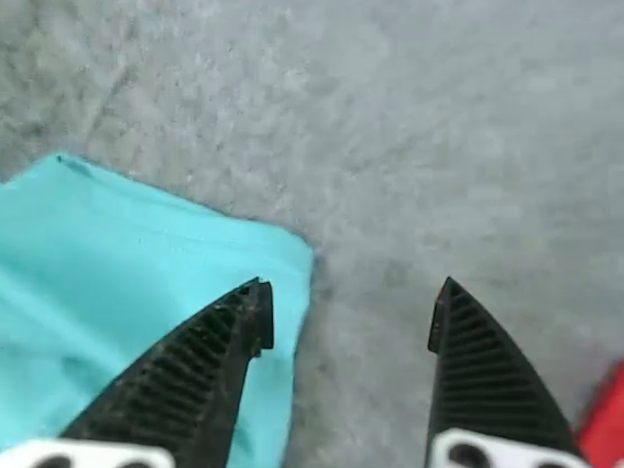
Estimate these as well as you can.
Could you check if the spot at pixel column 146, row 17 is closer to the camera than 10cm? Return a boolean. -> False
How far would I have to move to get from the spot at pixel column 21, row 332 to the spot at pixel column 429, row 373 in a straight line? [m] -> ~0.158m
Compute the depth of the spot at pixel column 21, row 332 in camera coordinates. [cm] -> 18.4cm from the camera.
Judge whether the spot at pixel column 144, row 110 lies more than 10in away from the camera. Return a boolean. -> False
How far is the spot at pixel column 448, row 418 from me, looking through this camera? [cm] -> Estimated at 8.7cm.
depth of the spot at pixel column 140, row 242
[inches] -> I'd estimate 7.4in.
